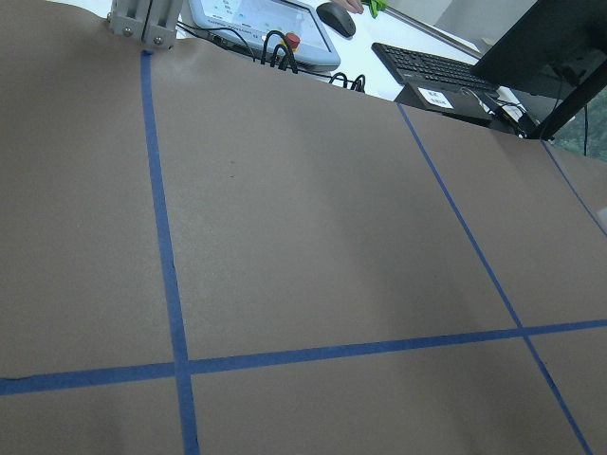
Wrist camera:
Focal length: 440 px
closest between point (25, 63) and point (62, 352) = point (62, 352)
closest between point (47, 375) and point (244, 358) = point (47, 375)
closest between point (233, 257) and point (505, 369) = point (233, 257)
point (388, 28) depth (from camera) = 121.7 cm
